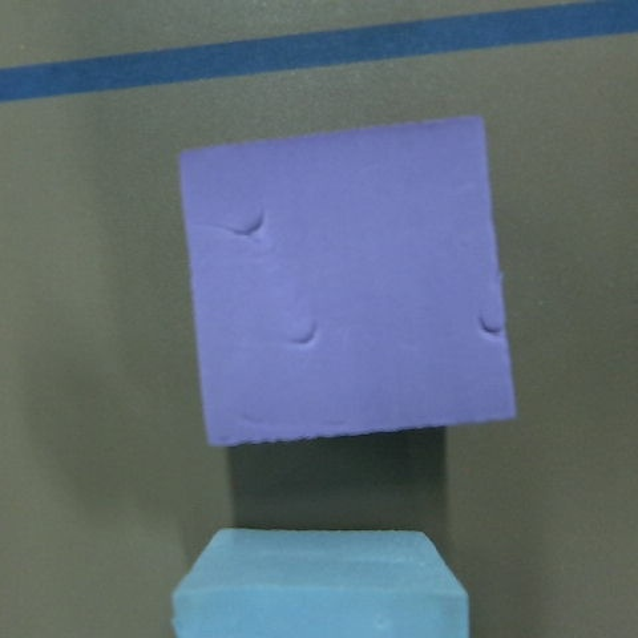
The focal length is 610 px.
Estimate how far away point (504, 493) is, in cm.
17.9
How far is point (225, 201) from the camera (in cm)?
12.2
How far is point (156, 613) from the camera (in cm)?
18.6
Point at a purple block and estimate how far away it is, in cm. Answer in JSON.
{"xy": [344, 294], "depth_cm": 12.0}
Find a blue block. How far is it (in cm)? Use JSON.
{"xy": [319, 585], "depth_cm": 13.0}
